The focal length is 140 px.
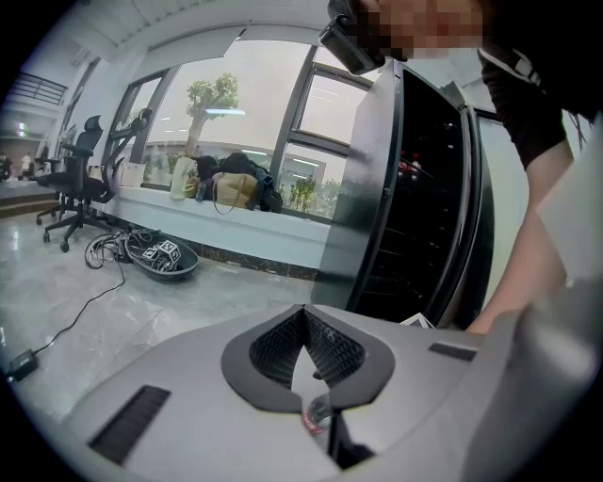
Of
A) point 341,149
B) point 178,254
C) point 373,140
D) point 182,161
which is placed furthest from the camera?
point 341,149

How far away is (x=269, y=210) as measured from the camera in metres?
1.029

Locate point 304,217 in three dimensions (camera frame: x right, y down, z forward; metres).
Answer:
(0.023, -0.172, 1.153)

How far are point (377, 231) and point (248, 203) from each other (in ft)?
2.459

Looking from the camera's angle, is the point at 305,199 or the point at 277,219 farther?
the point at 305,199

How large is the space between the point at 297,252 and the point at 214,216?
22.94 inches

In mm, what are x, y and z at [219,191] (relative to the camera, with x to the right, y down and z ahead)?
(-509, -291, 777)

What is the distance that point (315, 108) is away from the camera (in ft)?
3.268

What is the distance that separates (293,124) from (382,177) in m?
1.048

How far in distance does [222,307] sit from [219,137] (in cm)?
132.1

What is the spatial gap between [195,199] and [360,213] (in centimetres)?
96.0

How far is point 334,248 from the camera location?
0.559 meters

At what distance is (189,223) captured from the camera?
81.9cm

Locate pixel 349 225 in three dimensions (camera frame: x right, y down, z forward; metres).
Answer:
(0.156, -0.045, 0.457)

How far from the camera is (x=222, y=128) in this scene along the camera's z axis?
966 millimetres

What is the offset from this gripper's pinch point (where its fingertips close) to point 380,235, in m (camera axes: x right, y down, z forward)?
(0.180, -0.061, 0.207)

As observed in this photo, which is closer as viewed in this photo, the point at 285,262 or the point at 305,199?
the point at 285,262

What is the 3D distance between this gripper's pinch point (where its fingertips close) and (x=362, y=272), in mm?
278

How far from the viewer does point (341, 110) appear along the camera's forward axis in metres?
1.015

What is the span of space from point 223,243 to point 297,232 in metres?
0.491

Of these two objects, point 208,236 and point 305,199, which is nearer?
point 208,236

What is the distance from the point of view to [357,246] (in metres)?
0.380

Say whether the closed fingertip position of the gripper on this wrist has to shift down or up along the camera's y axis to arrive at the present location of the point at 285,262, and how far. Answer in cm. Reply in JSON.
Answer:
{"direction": "down", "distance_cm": 10.1}

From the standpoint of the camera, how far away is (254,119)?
96.6 centimetres

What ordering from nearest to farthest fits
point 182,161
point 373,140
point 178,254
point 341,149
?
point 373,140, point 178,254, point 182,161, point 341,149

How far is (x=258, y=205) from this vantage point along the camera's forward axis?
967 millimetres

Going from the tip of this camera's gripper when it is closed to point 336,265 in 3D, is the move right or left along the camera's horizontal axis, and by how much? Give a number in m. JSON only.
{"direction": "right", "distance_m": 0.116}
